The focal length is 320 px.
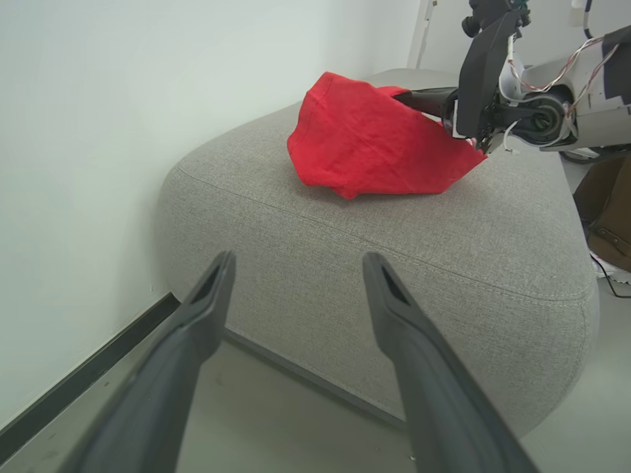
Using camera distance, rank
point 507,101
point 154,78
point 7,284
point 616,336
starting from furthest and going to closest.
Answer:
point 616,336, point 154,78, point 7,284, point 507,101

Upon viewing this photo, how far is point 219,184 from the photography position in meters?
0.39

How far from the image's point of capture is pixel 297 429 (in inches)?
18.49

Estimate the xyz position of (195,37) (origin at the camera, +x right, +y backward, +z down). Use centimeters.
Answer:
(-17.4, -46.0, -29.0)

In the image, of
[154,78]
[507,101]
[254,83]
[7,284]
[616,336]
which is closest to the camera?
[507,101]

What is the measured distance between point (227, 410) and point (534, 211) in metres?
0.50

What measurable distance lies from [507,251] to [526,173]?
0.18 m

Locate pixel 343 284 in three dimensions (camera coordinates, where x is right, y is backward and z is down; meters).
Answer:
(0.030, -0.342, 0.051)

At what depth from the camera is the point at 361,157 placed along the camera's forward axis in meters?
0.33

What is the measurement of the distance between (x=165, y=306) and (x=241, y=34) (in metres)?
0.50

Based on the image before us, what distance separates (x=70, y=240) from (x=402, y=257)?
1.325 ft

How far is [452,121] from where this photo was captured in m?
0.30

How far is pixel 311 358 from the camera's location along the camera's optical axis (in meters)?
0.41

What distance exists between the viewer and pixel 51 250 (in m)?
0.37

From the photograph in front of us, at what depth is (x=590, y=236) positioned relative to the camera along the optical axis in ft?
2.75

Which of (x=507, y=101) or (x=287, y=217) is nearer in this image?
(x=507, y=101)

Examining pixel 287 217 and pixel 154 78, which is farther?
pixel 154 78

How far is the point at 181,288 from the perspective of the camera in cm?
46.3

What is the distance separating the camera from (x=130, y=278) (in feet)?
1.63

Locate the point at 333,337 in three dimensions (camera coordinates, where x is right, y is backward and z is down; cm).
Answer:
(2.2, -37.5, 12.0)

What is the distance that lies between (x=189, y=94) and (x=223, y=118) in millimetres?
92

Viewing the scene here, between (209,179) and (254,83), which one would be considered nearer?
(209,179)

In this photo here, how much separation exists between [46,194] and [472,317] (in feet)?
1.56
